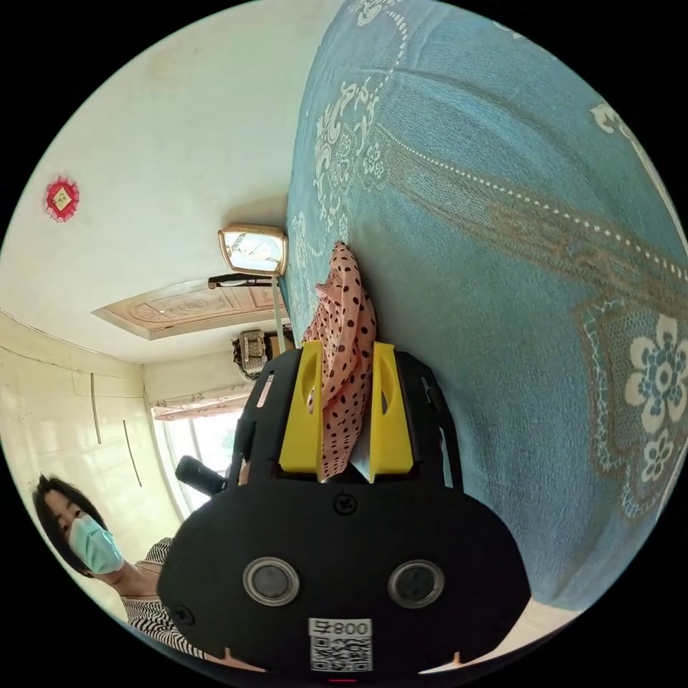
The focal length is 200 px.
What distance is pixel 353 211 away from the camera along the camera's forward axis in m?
0.208

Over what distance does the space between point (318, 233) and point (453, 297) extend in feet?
1.178

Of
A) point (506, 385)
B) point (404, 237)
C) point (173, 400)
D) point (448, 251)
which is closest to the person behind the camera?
point (506, 385)

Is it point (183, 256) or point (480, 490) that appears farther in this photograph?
point (183, 256)

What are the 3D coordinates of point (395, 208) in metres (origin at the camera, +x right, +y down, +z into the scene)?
(0.039, -0.112, 0.136)

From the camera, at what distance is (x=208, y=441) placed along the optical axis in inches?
105.94

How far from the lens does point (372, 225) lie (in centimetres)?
17.6

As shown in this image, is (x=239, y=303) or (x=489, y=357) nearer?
(x=489, y=357)

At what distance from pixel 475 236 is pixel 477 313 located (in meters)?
0.040

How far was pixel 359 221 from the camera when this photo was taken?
7.89 inches

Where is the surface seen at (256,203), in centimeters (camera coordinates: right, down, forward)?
(-39.2, -62.4, 68.0)

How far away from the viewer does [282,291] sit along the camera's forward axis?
1.131m

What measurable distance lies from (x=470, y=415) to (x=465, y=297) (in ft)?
0.220

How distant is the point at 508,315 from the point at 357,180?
0.216m

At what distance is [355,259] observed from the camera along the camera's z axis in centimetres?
22.7

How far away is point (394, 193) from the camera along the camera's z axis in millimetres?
132

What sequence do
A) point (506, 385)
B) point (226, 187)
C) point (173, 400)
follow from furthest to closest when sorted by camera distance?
point (173, 400), point (226, 187), point (506, 385)

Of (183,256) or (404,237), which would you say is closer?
(404,237)

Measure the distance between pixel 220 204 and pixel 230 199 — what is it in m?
0.051

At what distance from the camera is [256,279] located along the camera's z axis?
1.256 m

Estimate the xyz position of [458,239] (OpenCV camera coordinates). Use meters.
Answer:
(0.061, -0.061, 0.091)

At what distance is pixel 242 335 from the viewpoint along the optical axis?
2.215 m

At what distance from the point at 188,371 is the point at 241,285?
90.72 inches
